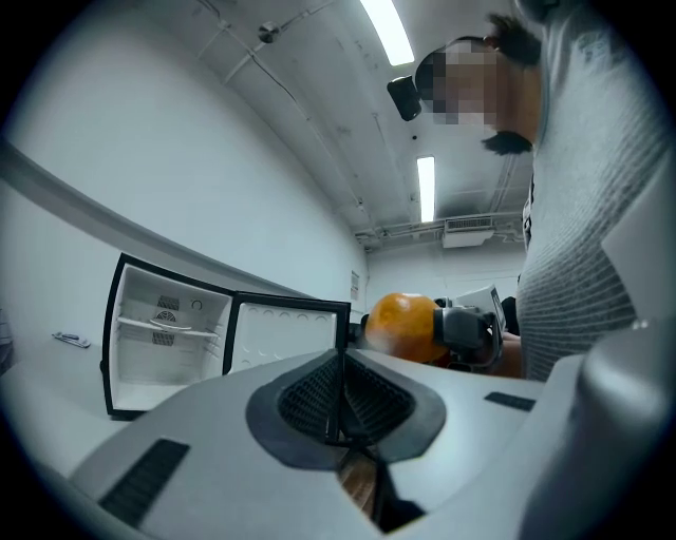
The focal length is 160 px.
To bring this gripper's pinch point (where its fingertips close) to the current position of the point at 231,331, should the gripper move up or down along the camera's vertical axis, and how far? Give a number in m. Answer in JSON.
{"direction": "down", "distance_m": 0.164}

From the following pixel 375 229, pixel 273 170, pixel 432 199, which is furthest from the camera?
pixel 375 229

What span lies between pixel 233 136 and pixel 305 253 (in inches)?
56.08

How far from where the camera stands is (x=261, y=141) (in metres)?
1.33

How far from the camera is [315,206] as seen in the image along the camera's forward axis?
82.74 inches

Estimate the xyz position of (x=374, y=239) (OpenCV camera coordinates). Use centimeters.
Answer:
(78.7, -61.1, 332.2)

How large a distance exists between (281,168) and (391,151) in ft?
4.64

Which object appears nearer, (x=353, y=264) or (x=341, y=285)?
(x=341, y=285)

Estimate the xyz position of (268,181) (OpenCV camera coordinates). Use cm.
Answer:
(-69.1, -87.6, 142.5)

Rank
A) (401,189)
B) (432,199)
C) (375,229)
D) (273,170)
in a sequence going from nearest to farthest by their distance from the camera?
(273,170), (432,199), (401,189), (375,229)

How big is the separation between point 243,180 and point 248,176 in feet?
0.26

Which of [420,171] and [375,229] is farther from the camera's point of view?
[375,229]

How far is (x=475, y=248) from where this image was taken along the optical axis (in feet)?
8.55

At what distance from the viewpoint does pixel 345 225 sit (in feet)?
9.43

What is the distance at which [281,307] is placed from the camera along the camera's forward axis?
1.635ft

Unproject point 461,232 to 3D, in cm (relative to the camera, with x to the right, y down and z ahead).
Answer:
(212.0, -61.9, 231.2)

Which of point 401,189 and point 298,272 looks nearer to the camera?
point 298,272

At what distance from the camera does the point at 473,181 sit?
6.167ft

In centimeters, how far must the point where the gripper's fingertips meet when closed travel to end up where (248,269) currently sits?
130.8

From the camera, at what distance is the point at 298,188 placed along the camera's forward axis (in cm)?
181.0

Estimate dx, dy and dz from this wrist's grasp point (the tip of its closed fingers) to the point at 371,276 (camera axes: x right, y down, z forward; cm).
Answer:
(75.2, 13.5, 342.7)

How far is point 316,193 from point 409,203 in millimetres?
1527

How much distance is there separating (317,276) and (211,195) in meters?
1.42

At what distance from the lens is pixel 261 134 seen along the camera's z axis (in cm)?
132.8

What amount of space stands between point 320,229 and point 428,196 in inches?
58.77

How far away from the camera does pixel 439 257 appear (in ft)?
9.60

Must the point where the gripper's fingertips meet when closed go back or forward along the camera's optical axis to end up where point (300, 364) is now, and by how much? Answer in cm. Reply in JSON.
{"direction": "back", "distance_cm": 2.7}
